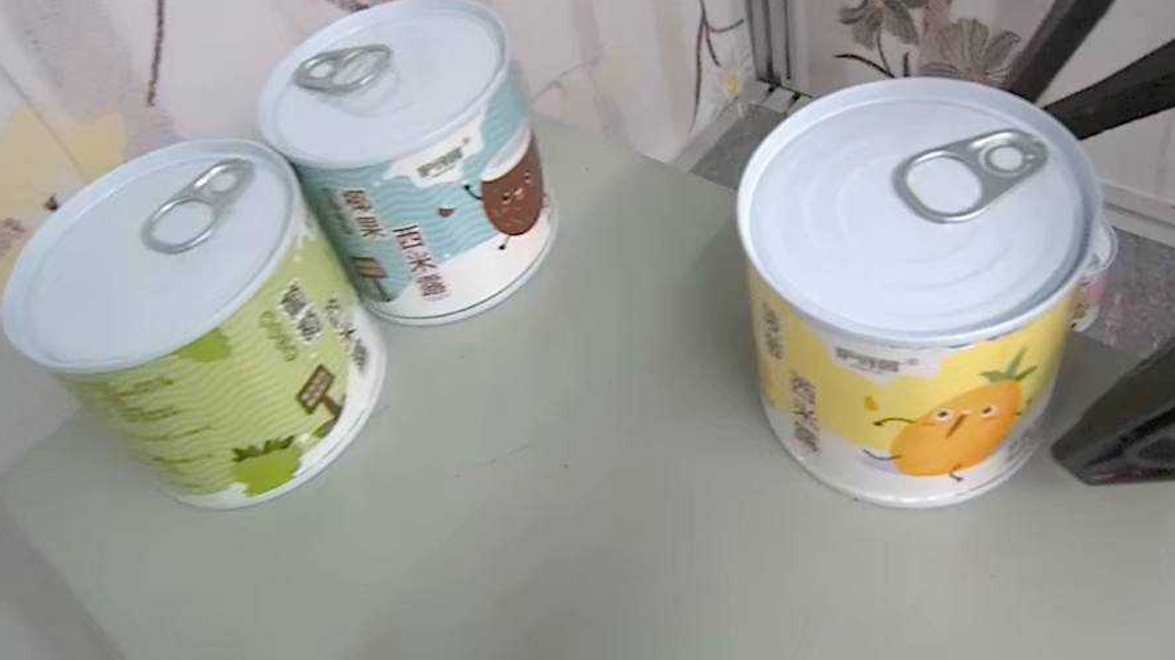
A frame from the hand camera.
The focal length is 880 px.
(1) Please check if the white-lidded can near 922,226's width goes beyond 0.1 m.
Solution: no
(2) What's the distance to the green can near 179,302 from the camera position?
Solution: Depth: 0.211 m.
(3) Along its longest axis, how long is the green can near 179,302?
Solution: Looks like 0.096 m.
